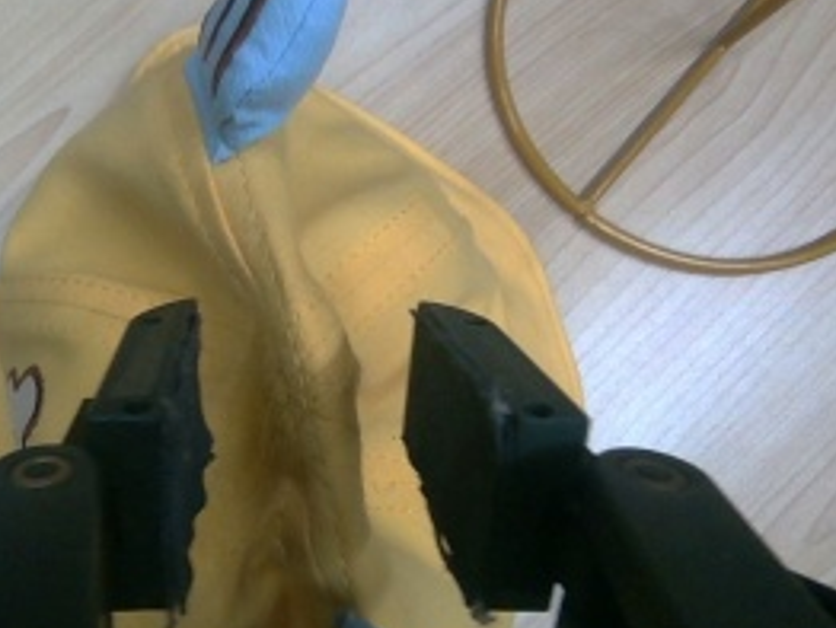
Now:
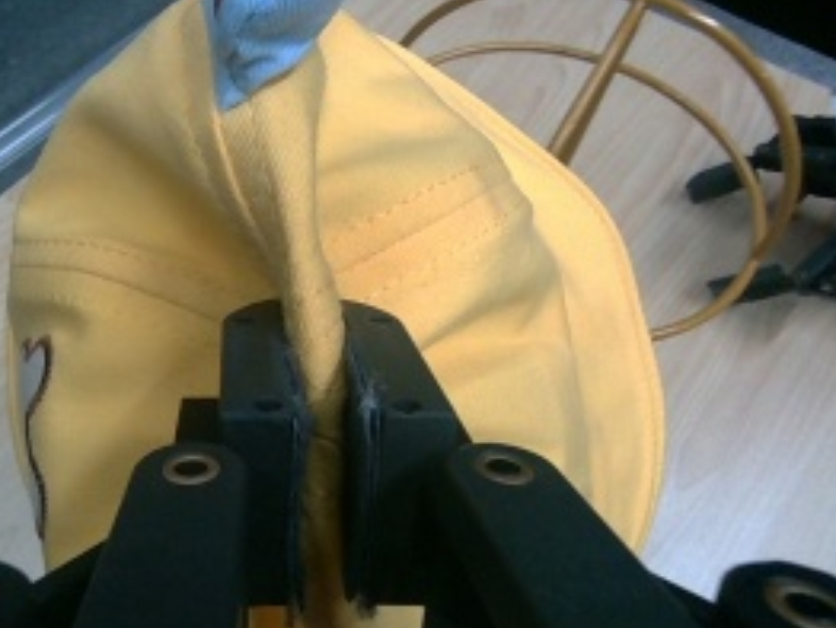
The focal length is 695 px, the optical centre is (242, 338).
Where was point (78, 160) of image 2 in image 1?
moved
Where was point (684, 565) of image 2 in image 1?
out of view
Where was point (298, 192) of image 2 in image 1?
moved
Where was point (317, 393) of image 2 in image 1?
moved
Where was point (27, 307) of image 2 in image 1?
moved
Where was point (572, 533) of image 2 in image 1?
on the gripper
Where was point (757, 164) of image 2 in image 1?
out of view
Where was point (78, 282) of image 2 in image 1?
moved
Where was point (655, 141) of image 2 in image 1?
out of view
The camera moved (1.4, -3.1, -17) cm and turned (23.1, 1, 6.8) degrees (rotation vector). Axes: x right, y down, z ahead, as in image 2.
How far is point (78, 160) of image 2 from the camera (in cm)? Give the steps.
In image 1: it moved, so can't triangulate
Estimated depth ≈ 14.4 cm
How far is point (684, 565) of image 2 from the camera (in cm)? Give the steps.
In image 1: out of view, so can't triangulate
Estimated depth ≈ 37.7 cm
